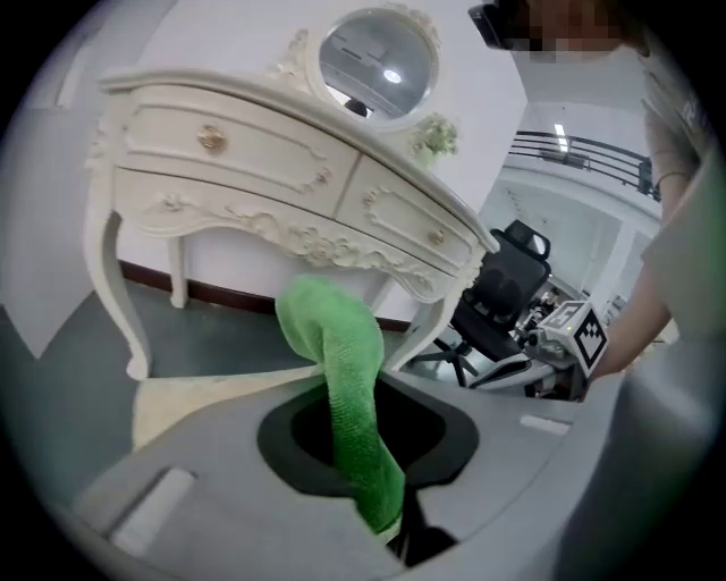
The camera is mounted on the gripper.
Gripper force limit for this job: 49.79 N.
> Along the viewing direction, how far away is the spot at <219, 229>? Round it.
56 centimetres
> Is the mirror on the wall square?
No, it's round.
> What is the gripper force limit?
49.79 N
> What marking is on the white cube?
A black-and-white square marker pattern.
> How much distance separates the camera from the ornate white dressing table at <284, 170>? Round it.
21 centimetres
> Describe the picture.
A fisheye view shows a gripper with a green fuzzy cloth-like item in front of an ornate cream dressing table with a mirror, while a person stands at the right near a black office chair.
